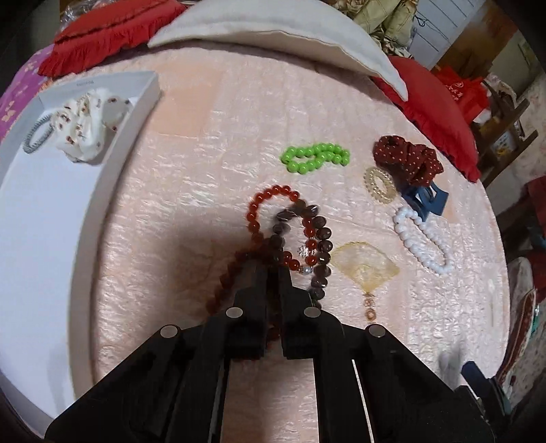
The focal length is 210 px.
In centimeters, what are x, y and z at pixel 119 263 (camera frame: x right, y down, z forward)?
(-9.9, 2.7, 11.1)

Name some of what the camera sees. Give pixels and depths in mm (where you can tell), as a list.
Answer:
- fan pendant [363, 269]: 160 mm
- clear coil tie [379, 180]
- white tray [31, 204]
- green bead bracelet [316, 156]
- white bead necklace [419, 238]
- floral scrunchie [86, 126]

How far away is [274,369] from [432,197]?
0.818 ft

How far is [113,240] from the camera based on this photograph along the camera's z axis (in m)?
0.115

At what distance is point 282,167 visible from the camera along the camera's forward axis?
175 millimetres

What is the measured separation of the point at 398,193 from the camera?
0.690 feet

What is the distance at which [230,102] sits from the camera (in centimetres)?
19.0

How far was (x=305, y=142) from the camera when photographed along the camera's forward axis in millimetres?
194

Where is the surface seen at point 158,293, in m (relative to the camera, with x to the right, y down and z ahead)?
(-0.069, 0.044, 0.113)

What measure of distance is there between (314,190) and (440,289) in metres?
0.196

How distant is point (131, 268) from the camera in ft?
0.370

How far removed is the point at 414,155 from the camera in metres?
0.177

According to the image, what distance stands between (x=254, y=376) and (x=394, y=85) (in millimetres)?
409

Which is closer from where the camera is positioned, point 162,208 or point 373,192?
point 162,208

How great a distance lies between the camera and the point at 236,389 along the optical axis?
102 millimetres

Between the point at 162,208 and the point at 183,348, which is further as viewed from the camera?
the point at 162,208

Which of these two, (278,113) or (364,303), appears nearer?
(364,303)

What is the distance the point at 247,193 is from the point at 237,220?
2.4 centimetres
